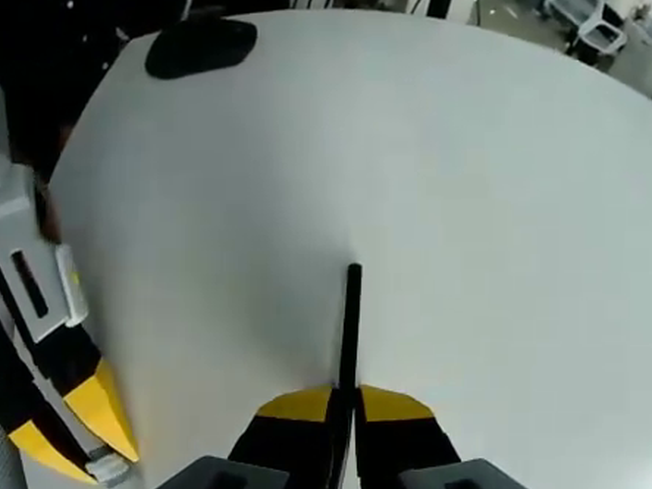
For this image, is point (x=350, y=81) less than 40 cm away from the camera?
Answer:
Yes.
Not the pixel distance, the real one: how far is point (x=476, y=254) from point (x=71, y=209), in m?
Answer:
About 0.25 m.
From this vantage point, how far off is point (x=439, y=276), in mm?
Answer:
About 146 mm.
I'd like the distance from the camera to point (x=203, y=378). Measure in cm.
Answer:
About 12 cm.
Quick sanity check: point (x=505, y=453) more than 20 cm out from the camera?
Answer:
No.
